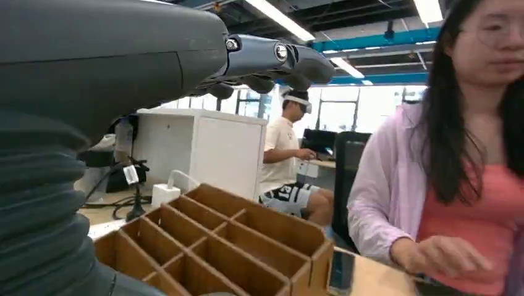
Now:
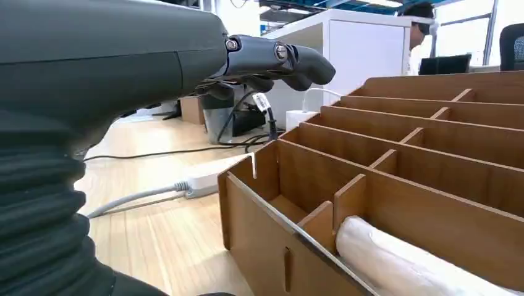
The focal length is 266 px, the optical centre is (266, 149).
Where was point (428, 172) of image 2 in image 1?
[192, 277]
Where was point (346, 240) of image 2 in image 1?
out of view
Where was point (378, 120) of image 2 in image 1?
[187, 228]
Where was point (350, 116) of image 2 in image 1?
[173, 219]
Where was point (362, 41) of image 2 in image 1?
[225, 135]
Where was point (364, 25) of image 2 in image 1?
[227, 123]
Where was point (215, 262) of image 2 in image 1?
out of view
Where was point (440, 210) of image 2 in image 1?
out of view
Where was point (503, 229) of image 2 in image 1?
out of view
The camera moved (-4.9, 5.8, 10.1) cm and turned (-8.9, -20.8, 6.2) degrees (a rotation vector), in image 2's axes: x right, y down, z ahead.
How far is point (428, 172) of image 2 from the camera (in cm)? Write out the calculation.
Same point in image 1: (192, 277)
Lens distortion: small
With the camera's turn undone = (192, 277) rotated by (8.9, 20.8, -6.2) degrees = (303, 228)
Shift in x = 303 - 428 = -125 px
Pixels from centre = 303 - 266 = 37 px
Depth = (focal length * move right - pixels from centre * move ahead) / shift = (266 * (-4.9) - 37 * 10.1) / (-125) = (-1303.4 - 373.7) / (-125) = -1677.1 / (-125) = 13.4 cm
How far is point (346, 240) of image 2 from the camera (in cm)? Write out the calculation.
Same point in image 1: out of view, so can't triangulate
Depth: about 12.8 cm
